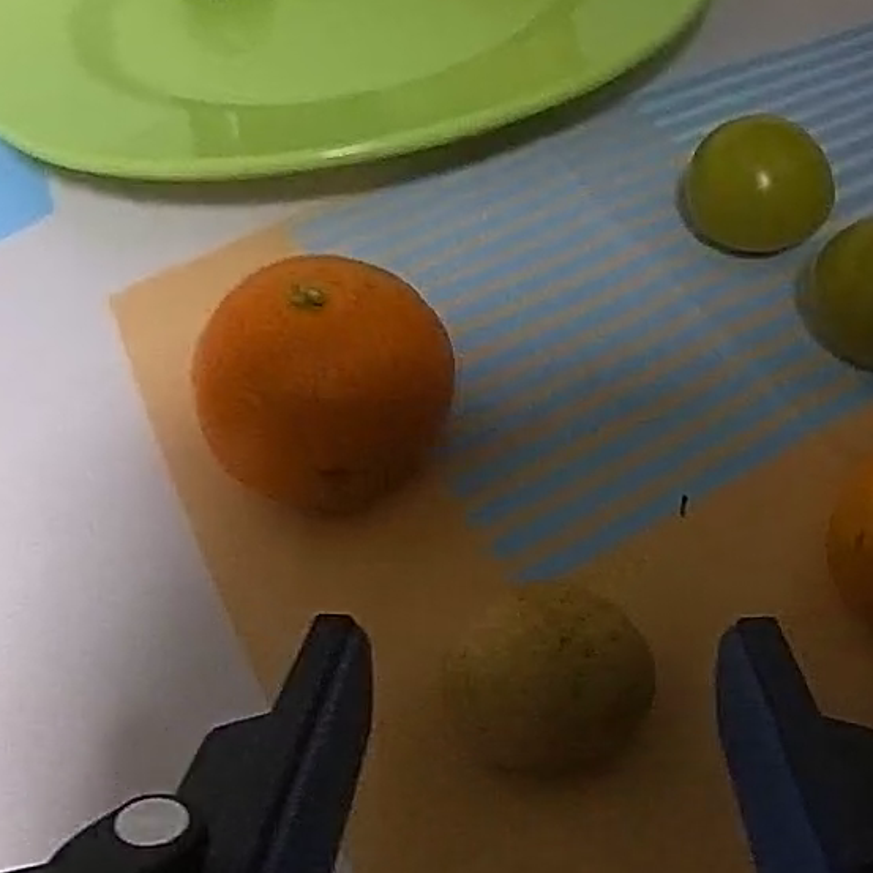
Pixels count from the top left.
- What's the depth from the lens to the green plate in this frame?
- 240 mm
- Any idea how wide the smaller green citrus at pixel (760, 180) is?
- 30 mm
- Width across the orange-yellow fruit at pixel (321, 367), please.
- 40 mm
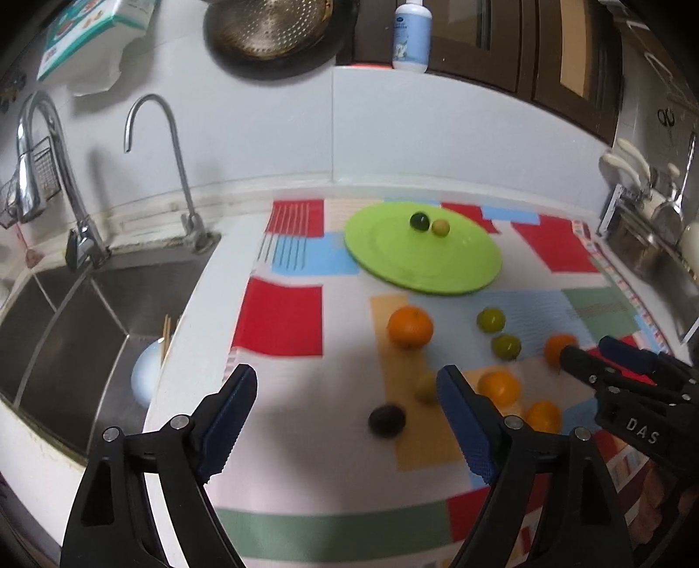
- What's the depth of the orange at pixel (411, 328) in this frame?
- 222 mm
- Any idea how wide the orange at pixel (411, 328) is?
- 41 mm
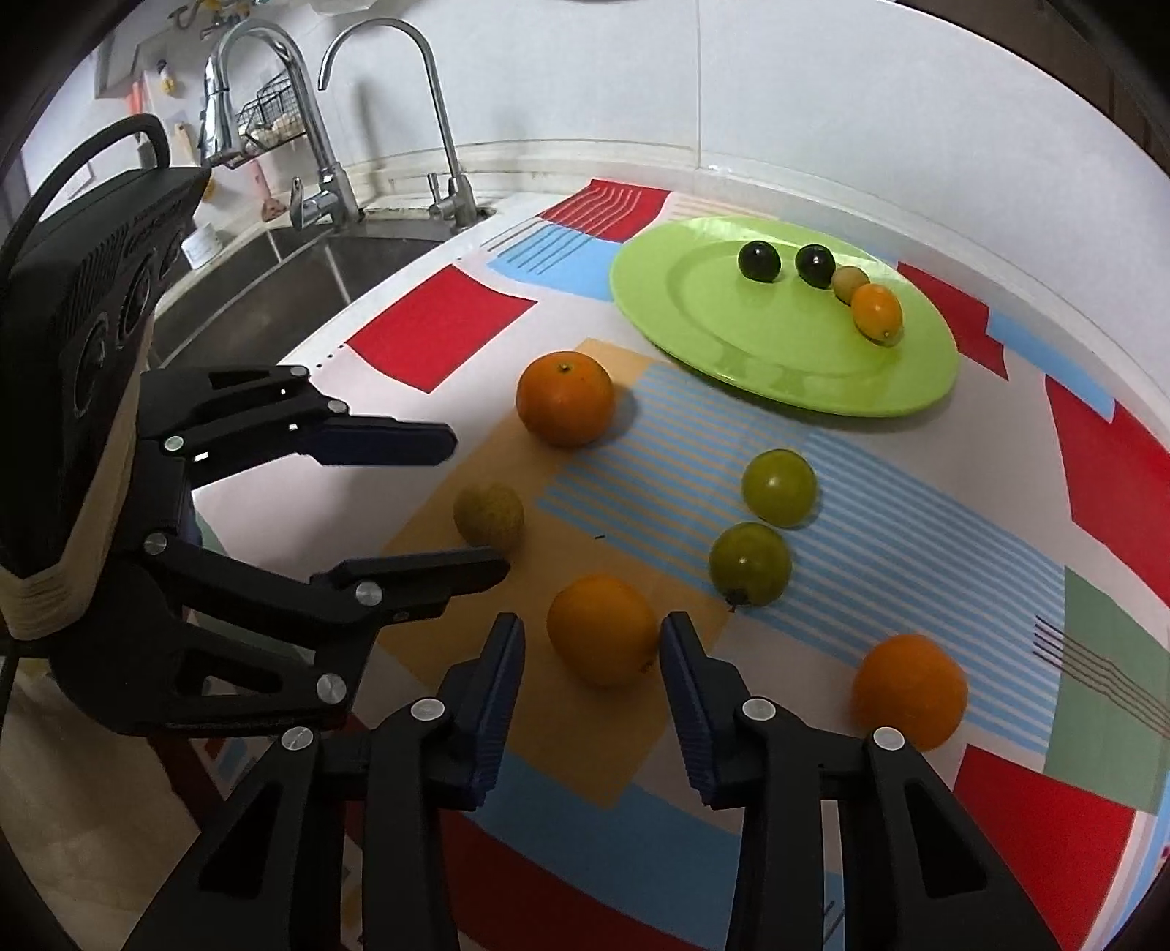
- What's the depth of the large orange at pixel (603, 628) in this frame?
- 120 mm
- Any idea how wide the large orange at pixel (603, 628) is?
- 29 mm
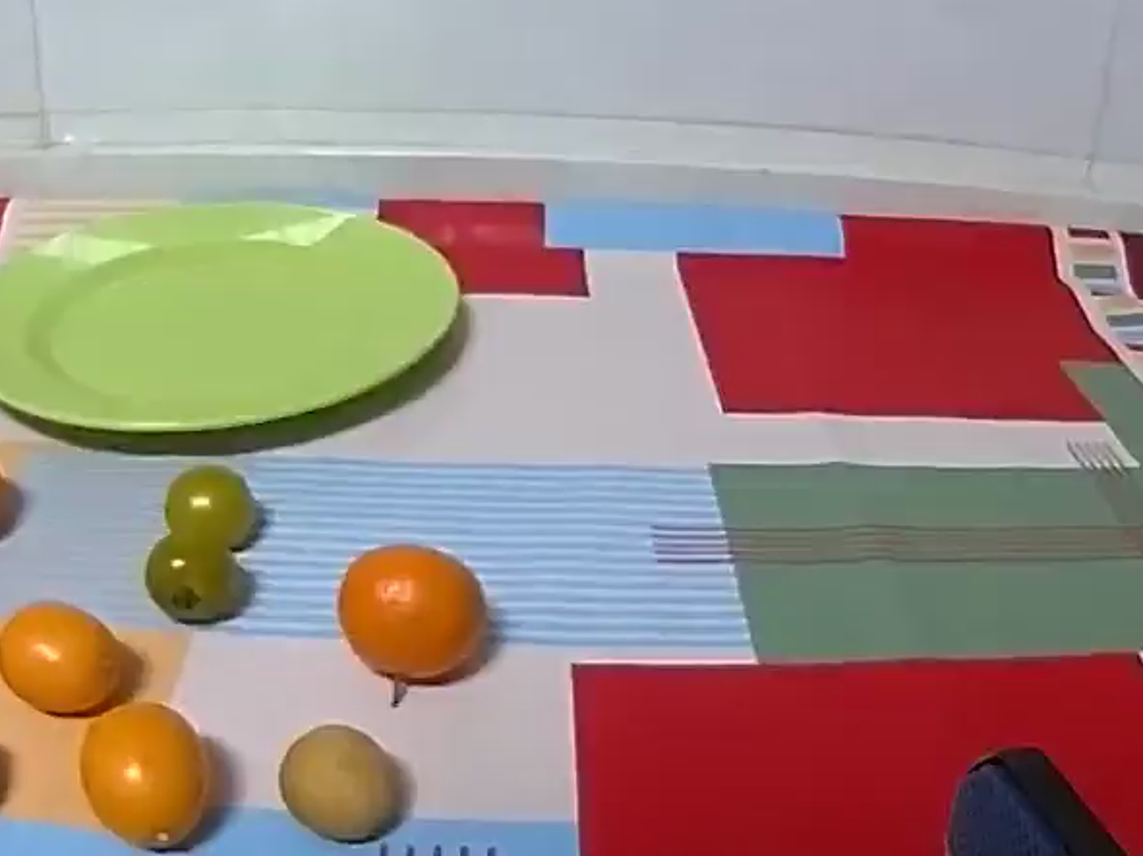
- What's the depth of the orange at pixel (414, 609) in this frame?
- 314 mm
